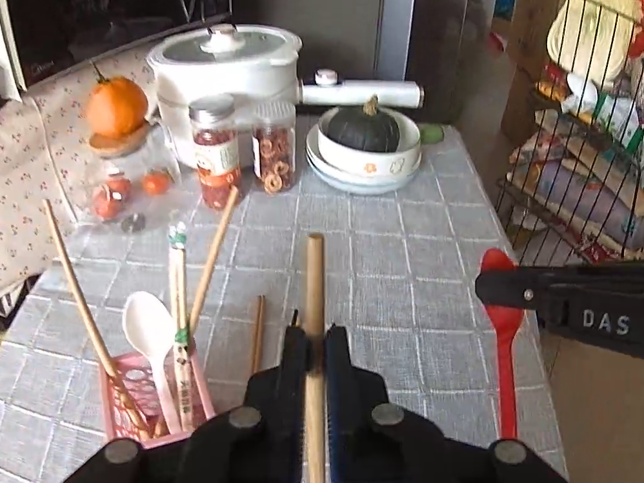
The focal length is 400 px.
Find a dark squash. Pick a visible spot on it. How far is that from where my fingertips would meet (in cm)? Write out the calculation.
Where the fingertips would meet: at (313, 342), depth ~ 13.1 cm
Dark squash: at (365, 128), depth ~ 50.5 cm
Ahead = object depth - fingertip depth = 50.5 - 13.1 = 37.4 cm
Right of the fingertips ~ 6.8 cm
Down from the fingertips ~ -18.0 cm
Distance = sqrt(ahead**2 + right**2 + down**2) = sqrt(37.4**2 + 6.8**2 + (-18.0)**2) = 42.1 cm
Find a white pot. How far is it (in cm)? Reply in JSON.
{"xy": [243, 61], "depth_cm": 47.1}
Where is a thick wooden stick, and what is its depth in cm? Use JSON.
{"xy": [319, 451], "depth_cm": 15.4}
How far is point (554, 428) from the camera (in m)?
0.303
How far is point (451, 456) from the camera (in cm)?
6.5
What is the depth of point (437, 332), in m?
0.395
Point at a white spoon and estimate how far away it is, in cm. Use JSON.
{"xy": [150, 329], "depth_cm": 24.8}
